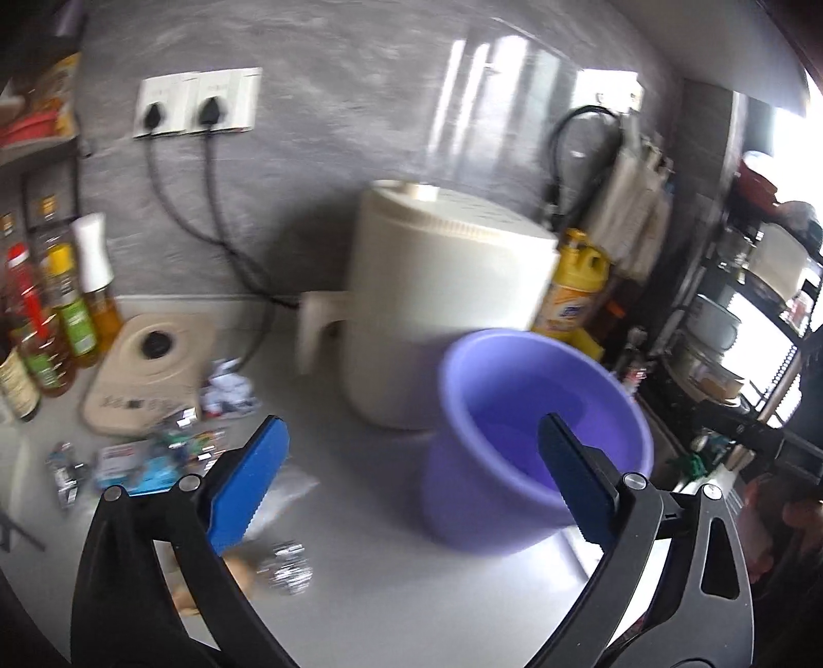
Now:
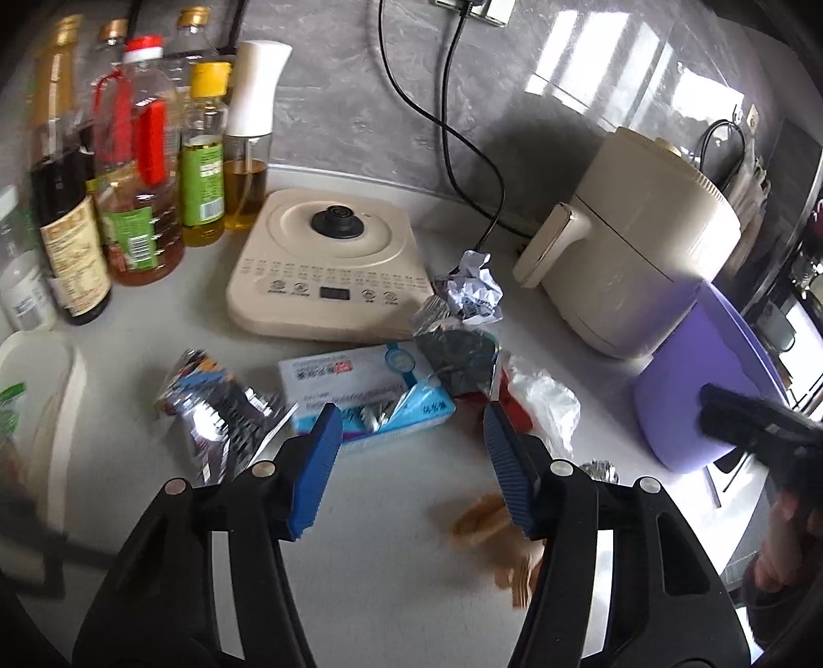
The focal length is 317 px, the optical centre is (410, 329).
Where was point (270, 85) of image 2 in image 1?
[96, 251]
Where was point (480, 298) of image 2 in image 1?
[221, 400]
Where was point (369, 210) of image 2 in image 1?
[186, 326]
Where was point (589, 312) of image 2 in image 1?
[358, 391]
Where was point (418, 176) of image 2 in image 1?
[226, 285]
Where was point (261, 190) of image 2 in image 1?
[117, 322]
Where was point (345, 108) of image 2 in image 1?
[157, 246]
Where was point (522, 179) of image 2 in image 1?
[318, 262]
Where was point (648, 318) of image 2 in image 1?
[419, 389]
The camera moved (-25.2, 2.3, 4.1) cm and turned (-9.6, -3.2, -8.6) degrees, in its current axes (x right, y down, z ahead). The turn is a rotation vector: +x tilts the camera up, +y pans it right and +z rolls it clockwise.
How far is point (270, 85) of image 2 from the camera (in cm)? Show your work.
Same point in image 1: (96, 251)
Lens distortion: too large to triangulate
Estimated depth ~ 21.1 cm
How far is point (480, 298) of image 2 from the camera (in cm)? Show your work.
Same point in image 1: (221, 400)
Lens distortion: too large to triangulate
Estimated depth ~ 27.7 cm
